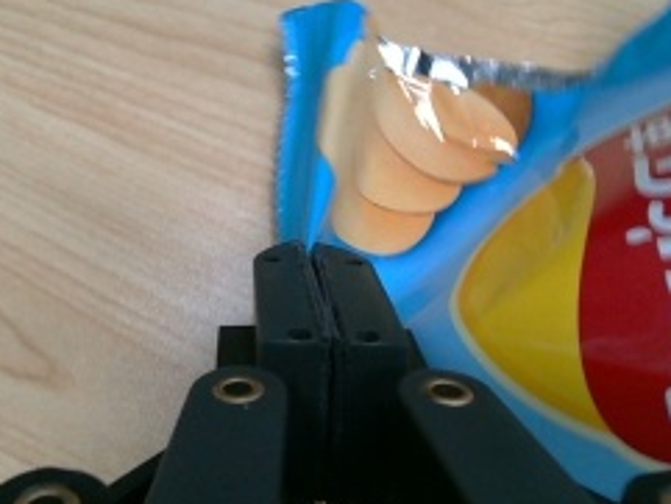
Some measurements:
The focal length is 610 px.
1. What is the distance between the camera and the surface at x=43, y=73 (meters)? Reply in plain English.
The estimated depth of the surface at x=43, y=73 from the camera is 0.130 meters.
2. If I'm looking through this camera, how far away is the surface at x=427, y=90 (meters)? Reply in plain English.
The range from the camera to the surface at x=427, y=90 is 0.157 meters.
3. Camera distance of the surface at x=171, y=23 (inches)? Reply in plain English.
Seen from the camera, the surface at x=171, y=23 lies at a depth of 5.8 inches.
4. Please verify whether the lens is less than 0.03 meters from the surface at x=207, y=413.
no
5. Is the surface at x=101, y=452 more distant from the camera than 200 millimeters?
no
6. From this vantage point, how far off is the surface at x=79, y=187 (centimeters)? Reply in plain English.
Looking through the camera, the surface at x=79, y=187 is about 11.9 centimeters away.
